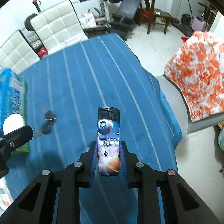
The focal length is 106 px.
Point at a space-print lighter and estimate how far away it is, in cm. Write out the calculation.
Position in the image: (108, 143)
Edges: (97, 141), (119, 141)
Apparent span = 119 - 97 = 22 px
Physical span ≈ 2.4 cm
Depth = focal length · physical span / apparent span = 106 · 2.4 / 22 = 11.6 cm
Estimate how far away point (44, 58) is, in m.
0.304
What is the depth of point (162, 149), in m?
0.198
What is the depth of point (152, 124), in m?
0.213
